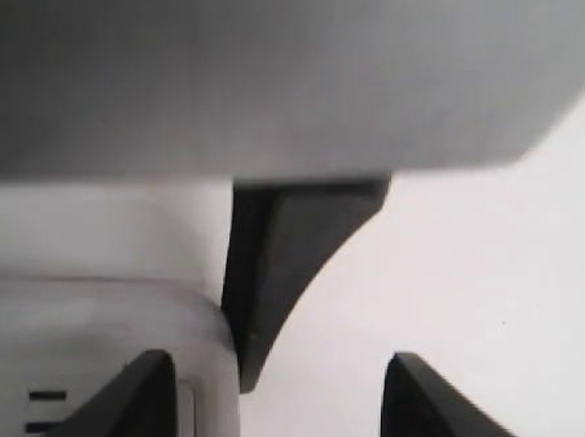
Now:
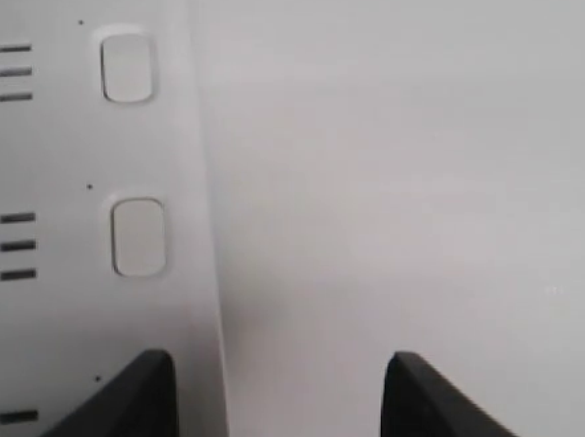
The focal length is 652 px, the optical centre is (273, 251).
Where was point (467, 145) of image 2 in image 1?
out of view
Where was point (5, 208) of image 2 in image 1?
out of view
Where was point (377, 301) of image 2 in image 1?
out of view
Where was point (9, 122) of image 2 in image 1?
out of view
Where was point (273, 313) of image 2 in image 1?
out of view
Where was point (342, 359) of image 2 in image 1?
out of view
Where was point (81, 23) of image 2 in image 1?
out of view
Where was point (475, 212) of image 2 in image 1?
out of view
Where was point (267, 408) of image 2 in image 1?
out of view
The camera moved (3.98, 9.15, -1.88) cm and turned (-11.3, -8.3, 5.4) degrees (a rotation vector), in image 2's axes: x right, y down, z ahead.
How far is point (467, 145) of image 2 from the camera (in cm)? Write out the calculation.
Same point in image 1: out of view, so can't triangulate
Estimated depth ~ 18.7 cm
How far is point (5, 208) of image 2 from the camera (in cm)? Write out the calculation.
Same point in image 1: out of view, so can't triangulate
Estimated depth ~ 14.3 cm
